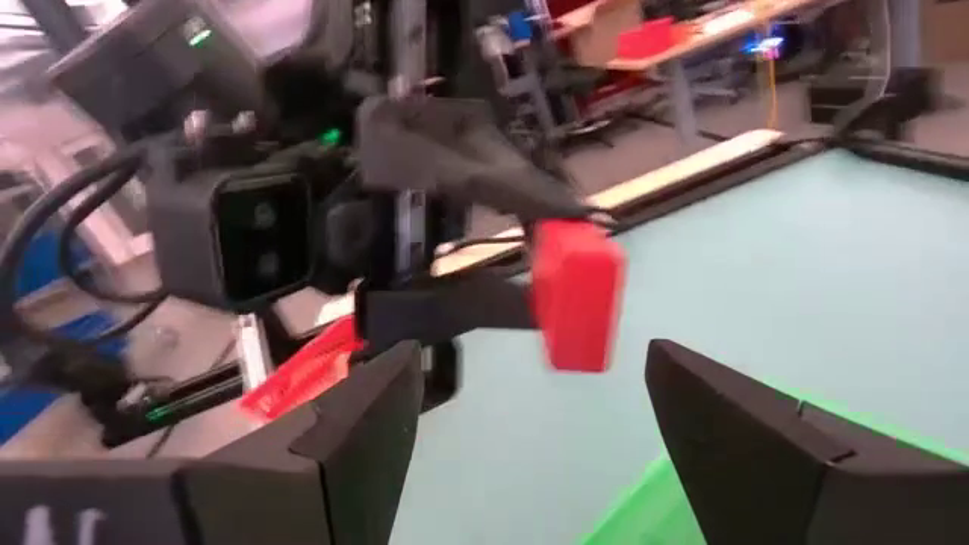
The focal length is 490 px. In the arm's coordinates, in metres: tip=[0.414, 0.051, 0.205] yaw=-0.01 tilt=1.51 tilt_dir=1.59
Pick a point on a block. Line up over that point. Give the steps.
Block: at (576, 295)
Spot straight below the gripper: (536, 362)
Offset right in the picture ≈ 0.014 m
Offset up in the picture ≈ 0.003 m
Picture right, in the arm's axes = (cos(yaw), sin(yaw)) = (cos(-0.01), sin(-0.01)) = (1.000, -0.010)
Picture up, in the arm's axes = (-sin(yaw), cos(yaw)) = (0.010, 1.000)
Move = offset right × picture right + offset up × picture up = 0.014 × (1.000, -0.010) + 0.003 × (0.010, 1.000) = (0.014, 0.003) m
New position = tip + move = (0.414, 0.051) + (0.014, 0.003) = (0.428, 0.054) m
Length of the move = √(0.014² + 0.003²) = 0.014 m
Lined up already (within 0.02 m)? 0.014 < 0.02, so yes
